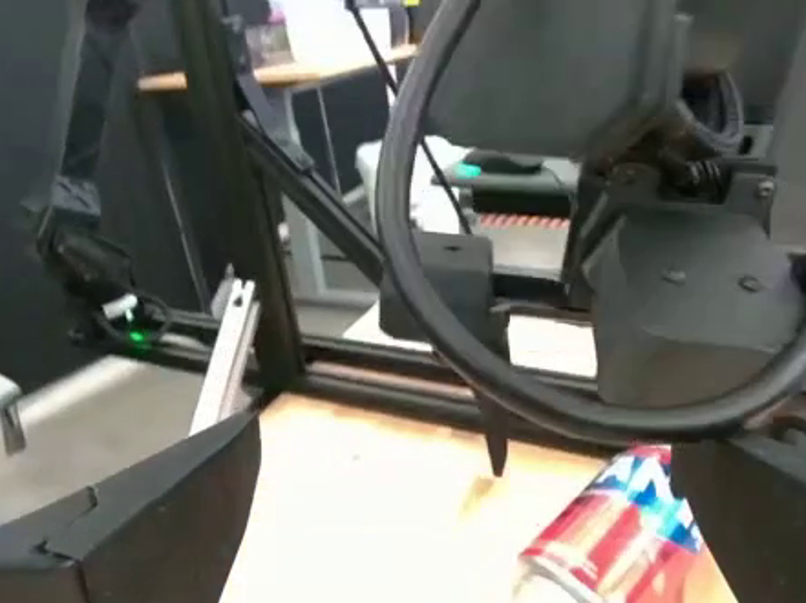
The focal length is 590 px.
Q: Figure out if the end effector must move up or down in its own image frame to point at the red canned beverage located at (607,563).
A: Down.
Q: How far does the red canned beverage located at (607,563) sit to either side of the jaws?
A: Right by 0.077 metres.
Q: would 0.06 metres of forward travel leave the gripper short of the red canned beverage located at (607,563)
(yes/no)
A: Yes.
